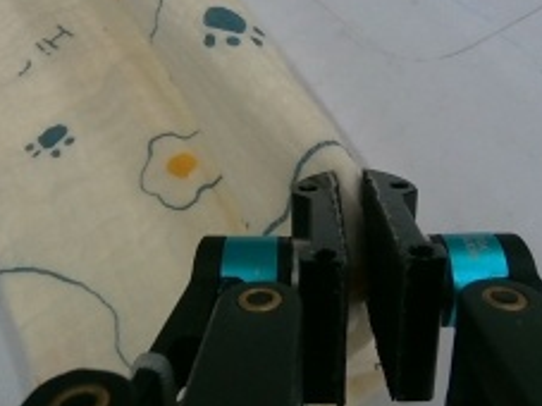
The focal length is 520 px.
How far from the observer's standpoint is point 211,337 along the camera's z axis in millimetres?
62

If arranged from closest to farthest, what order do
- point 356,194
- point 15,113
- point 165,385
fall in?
point 165,385
point 356,194
point 15,113

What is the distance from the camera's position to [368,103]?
16.4 cm

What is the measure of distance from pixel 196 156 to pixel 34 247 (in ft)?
0.184

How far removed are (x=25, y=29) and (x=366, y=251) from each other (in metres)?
0.175

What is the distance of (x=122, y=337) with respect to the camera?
0.431 ft

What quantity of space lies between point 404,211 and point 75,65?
15.0cm

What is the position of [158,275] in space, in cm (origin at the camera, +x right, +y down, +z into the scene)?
(-3.0, 1.9, 14.0)

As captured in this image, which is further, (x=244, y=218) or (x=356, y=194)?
(x=244, y=218)

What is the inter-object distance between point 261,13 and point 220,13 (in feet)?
0.158

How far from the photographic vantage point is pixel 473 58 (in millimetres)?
165

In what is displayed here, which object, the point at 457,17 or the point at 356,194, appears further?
the point at 457,17

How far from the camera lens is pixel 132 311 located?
0.136 m

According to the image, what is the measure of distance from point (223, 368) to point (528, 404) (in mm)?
32

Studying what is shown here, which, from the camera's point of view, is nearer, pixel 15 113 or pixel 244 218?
pixel 244 218

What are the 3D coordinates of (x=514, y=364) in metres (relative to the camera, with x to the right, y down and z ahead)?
(0.027, 0.018, 0.056)

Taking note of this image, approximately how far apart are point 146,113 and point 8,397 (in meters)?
0.093

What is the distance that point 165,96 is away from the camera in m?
0.176

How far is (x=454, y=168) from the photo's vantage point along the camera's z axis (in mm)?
148

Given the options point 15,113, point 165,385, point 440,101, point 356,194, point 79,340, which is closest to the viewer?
point 165,385

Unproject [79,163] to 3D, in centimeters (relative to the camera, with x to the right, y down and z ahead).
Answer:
(-6.2, -1.3, 17.1)

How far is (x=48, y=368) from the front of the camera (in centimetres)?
14.0

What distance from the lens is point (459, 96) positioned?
6.26 inches
